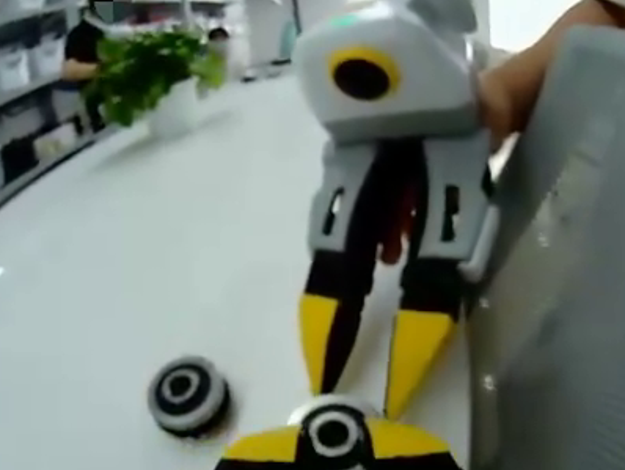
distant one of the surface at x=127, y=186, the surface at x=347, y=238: the surface at x=127, y=186
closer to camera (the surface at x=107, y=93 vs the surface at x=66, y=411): the surface at x=66, y=411
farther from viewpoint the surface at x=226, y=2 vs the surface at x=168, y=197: the surface at x=226, y=2
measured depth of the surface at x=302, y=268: 9 inches
